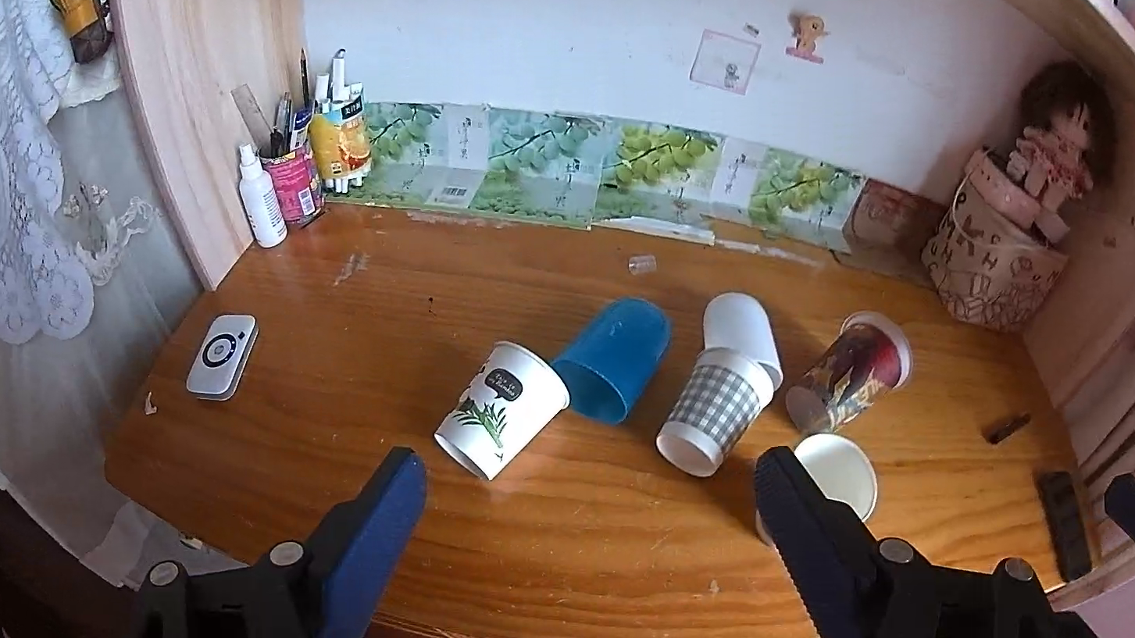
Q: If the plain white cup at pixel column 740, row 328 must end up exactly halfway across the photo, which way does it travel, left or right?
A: left
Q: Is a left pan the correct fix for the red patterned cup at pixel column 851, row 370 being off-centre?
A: no
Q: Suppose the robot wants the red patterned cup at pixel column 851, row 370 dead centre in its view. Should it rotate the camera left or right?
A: right
